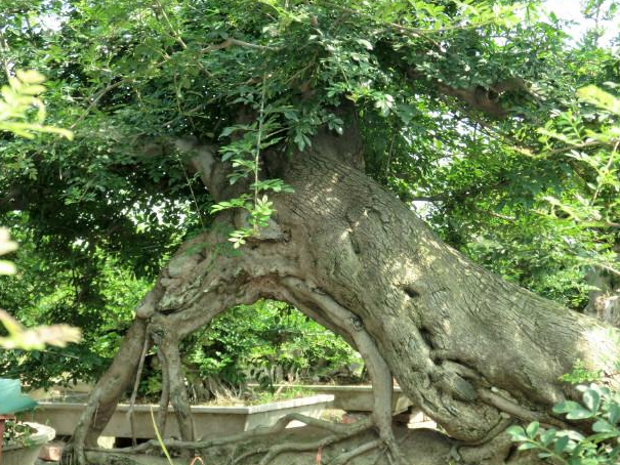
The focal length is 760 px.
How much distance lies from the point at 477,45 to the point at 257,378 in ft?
21.0

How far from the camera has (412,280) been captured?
565 centimetres

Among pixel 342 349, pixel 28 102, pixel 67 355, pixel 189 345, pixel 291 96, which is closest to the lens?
pixel 28 102

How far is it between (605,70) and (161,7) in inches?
124

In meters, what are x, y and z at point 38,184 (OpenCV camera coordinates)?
(-2.70, -0.47, 7.56)

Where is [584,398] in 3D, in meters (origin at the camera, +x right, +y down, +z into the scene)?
(1.01, 0.61, 2.76)

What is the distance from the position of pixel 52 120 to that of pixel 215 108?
69.8 inches

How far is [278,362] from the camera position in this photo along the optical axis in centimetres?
1104

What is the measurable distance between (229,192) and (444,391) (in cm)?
250

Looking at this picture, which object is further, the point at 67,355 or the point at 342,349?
the point at 342,349

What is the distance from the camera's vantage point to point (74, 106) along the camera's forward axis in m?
5.89

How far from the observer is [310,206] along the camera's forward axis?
20.0 ft

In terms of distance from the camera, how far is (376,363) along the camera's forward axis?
5949 mm

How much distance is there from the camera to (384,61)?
6091 millimetres

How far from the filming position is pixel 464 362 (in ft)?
17.8

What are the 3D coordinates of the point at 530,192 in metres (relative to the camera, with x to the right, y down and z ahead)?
(1.74, -0.32, 5.98)

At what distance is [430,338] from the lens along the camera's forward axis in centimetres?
555

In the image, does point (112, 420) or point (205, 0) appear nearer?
point (205, 0)

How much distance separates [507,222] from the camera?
7.30 meters

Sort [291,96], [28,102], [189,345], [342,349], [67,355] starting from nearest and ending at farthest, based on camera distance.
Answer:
1. [28,102]
2. [291,96]
3. [67,355]
4. [189,345]
5. [342,349]

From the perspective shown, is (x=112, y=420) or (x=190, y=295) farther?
(x=112, y=420)

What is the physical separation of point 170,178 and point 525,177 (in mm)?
3223

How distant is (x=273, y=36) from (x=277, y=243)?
1.78 metres
